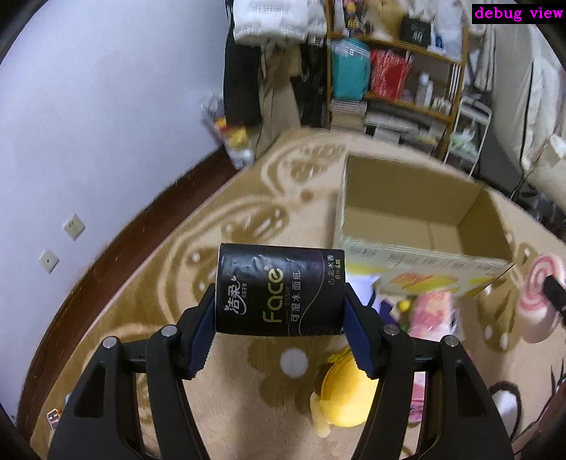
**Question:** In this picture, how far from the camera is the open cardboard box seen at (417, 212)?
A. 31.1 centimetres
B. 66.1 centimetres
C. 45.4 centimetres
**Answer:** A

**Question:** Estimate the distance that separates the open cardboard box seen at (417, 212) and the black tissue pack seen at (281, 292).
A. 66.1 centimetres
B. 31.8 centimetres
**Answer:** B

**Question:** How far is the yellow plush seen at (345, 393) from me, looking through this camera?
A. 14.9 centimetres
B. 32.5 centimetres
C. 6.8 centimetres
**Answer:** A

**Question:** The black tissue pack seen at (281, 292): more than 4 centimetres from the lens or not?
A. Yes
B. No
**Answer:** A

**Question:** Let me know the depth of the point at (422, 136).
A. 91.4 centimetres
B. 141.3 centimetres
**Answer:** A

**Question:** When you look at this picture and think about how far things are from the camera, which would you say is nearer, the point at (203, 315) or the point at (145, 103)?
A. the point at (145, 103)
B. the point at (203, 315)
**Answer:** B

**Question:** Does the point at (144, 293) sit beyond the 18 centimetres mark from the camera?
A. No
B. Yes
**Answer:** B

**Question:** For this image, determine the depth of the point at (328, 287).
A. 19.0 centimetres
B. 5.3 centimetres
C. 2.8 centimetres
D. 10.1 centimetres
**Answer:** D

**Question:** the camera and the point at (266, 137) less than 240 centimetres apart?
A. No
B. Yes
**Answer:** B

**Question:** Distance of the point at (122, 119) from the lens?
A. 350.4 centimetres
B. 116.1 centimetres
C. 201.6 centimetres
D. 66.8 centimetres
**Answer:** D

